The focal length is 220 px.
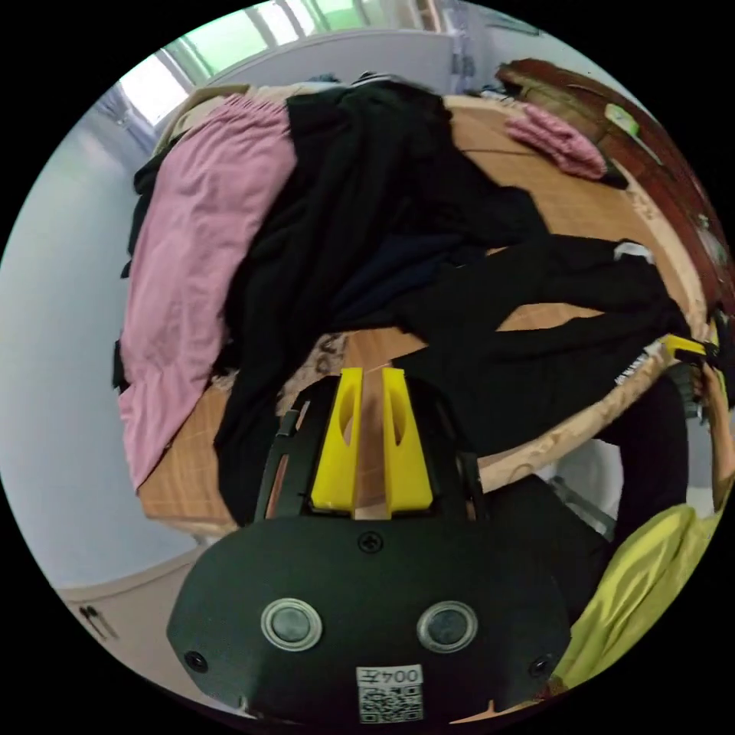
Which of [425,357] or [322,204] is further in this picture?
[425,357]

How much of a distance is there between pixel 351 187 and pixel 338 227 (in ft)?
0.26

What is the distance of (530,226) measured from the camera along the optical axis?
1.421 ft

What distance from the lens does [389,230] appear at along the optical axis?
15.50 inches

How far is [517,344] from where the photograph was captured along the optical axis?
39.6 cm

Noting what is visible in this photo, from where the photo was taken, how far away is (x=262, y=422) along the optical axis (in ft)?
1.48

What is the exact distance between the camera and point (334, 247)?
13.22 inches

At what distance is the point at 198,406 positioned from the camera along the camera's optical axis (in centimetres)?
51.0

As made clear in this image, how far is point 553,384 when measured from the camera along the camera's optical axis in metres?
0.36

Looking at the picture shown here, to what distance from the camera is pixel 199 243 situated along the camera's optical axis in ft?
0.91

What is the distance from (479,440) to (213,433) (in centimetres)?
63.4

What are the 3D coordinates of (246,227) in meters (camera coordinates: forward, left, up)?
(0.294, 0.222, 0.265)

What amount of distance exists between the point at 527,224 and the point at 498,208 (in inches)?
3.85

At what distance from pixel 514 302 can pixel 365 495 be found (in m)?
0.53

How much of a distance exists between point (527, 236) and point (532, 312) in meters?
0.25

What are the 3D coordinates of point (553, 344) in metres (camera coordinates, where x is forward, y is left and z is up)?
(0.376, -0.403, 0.070)

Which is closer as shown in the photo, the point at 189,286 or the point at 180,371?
the point at 189,286

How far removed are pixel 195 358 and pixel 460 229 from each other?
0.69 meters

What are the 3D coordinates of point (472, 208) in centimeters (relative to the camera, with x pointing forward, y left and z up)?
(41.8, -25.8, 42.8)

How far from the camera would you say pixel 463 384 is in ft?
1.30
